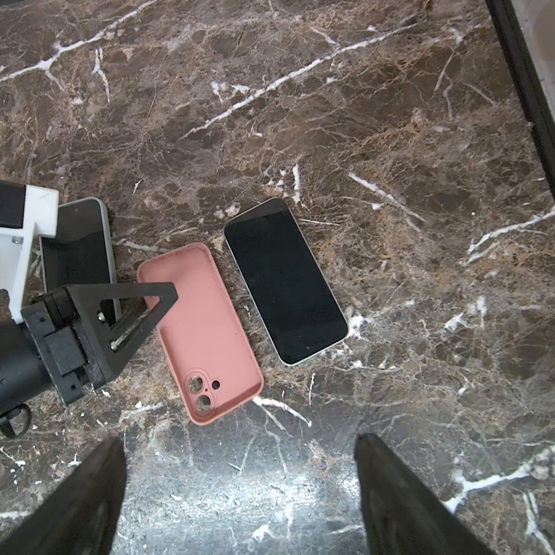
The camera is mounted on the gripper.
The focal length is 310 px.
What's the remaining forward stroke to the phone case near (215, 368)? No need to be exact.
17 cm forward.
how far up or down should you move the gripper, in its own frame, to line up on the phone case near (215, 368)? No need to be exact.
Shift 12 cm down.
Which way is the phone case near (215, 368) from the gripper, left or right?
Left, that's it.
